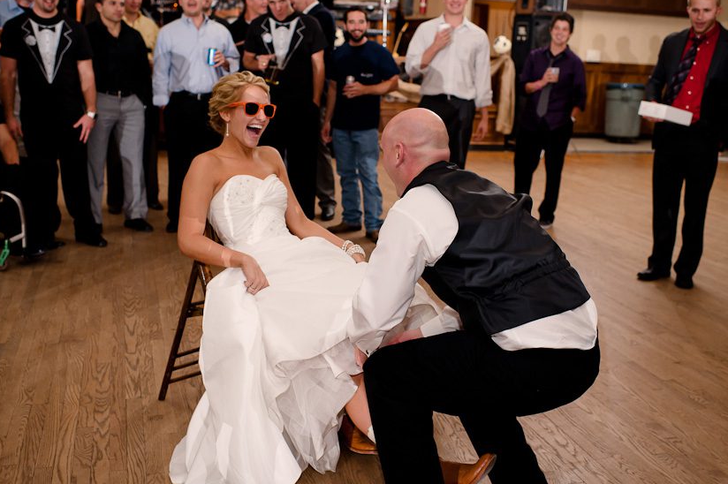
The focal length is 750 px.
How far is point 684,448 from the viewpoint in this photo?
8.25 feet

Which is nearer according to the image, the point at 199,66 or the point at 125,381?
the point at 125,381

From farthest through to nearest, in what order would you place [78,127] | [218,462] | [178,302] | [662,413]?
1. [78,127]
2. [178,302]
3. [662,413]
4. [218,462]

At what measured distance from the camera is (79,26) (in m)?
4.60

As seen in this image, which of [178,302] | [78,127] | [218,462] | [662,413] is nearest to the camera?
[218,462]

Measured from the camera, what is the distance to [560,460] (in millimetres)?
2424

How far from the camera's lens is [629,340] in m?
3.50

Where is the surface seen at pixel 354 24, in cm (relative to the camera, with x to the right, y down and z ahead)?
(-6, -147, 509)

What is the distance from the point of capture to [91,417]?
261 cm

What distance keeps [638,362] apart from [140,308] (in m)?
2.36

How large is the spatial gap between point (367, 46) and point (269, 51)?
68cm

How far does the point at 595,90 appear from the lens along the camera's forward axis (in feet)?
38.4

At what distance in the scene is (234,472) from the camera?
82.8 inches

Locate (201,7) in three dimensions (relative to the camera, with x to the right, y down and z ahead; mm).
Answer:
(-1079, -1561, 5006)

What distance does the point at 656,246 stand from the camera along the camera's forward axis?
14.5 ft

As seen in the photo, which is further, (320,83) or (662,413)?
(320,83)

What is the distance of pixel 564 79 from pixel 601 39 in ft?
23.0

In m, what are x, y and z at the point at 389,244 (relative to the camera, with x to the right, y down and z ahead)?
(0.06, 0.01, 1.69)

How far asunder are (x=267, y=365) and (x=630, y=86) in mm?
10214

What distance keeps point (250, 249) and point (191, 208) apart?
0.81 ft

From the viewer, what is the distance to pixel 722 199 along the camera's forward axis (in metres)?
7.02

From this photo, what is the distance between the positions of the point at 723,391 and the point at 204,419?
2024mm

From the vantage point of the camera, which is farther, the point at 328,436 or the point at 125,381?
the point at 125,381
